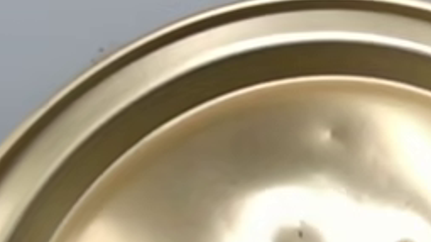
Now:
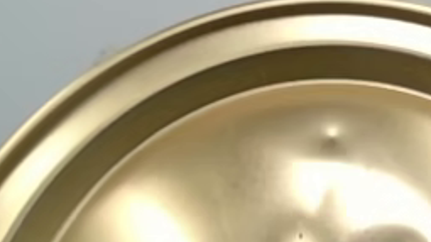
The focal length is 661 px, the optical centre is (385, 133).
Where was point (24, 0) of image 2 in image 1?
out of view
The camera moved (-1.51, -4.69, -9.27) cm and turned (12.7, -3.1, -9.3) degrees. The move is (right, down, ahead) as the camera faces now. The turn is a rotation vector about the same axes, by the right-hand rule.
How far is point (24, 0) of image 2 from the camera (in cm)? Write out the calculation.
In image 1: out of view, so can't triangulate
Depth by eye ≈ 42.0 cm
